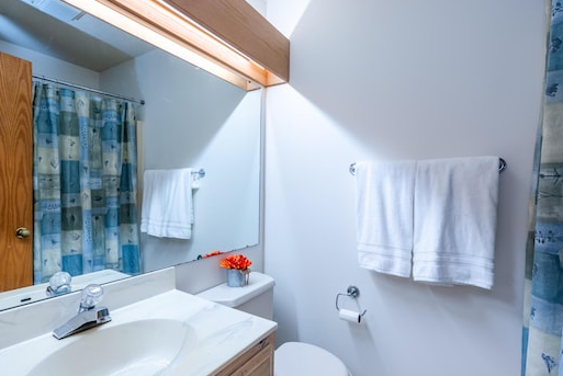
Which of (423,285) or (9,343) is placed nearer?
(9,343)

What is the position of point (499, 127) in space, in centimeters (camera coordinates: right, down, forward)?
(94, -26, 125)

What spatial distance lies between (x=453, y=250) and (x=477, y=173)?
353 mm

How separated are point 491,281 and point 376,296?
520 mm

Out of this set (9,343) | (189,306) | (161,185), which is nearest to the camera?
(9,343)

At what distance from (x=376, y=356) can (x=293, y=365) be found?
50 centimetres

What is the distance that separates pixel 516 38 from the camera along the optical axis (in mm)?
1216

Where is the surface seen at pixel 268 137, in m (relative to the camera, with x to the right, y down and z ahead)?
(-0.10, -0.35, 1.91)

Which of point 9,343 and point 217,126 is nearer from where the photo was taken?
point 9,343

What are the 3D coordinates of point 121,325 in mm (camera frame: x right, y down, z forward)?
(-566, 483, 951)

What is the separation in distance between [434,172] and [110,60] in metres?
1.49

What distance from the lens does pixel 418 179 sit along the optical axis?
1362 millimetres

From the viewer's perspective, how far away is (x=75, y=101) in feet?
3.31

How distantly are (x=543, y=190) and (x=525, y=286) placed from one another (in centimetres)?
40

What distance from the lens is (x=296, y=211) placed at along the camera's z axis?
1.78m

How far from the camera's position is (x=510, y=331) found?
1231 millimetres

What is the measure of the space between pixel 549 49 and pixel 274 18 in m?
1.44

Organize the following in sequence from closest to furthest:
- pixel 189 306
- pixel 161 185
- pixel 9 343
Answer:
pixel 9 343, pixel 189 306, pixel 161 185

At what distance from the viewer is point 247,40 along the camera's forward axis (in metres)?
1.44

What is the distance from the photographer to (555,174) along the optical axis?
1012 millimetres

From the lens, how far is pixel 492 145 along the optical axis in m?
1.26

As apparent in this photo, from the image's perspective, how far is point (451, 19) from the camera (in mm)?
1344
